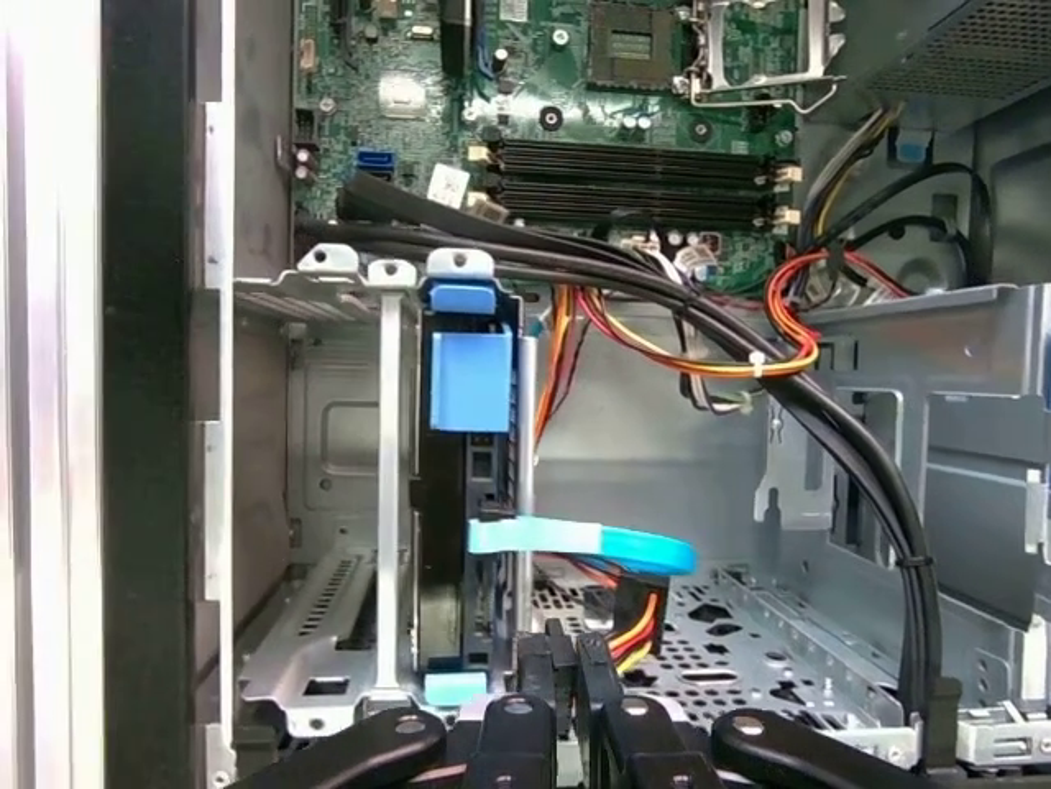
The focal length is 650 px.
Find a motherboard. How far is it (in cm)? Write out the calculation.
Pixel: (546, 110)
Edges: (295, 72), (783, 162)
Size in pixels = sqrt((783 - 295)**2 + (162 - 72)**2) = 496 px
Physical size ~ 23.7 cm
Distance from the camera = focal length * physical size / size in pixels = 650 * 23.7 / 496 = 31.1 cm
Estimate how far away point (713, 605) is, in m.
0.310
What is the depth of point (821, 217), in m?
0.322
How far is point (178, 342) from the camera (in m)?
0.149
